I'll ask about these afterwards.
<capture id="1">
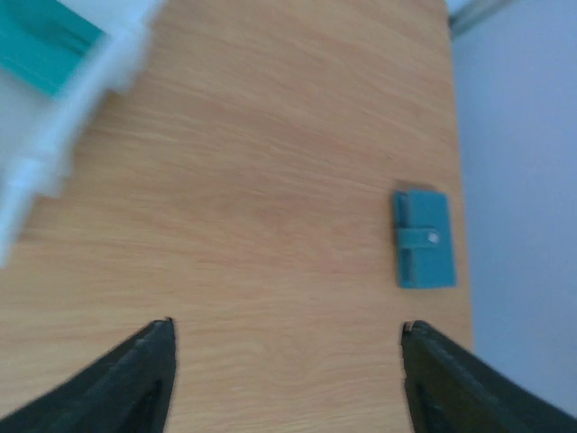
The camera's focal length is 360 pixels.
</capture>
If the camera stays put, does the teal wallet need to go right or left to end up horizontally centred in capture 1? Left.
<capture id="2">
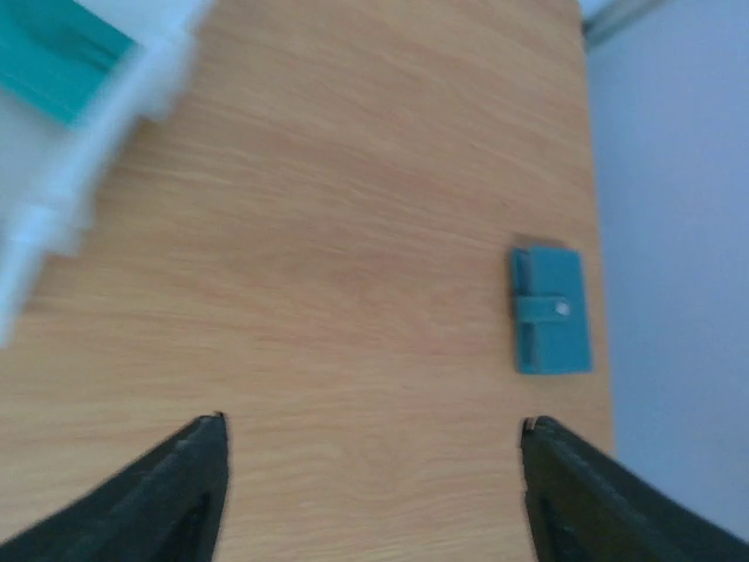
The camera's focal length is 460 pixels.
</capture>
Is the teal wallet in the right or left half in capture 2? Right.
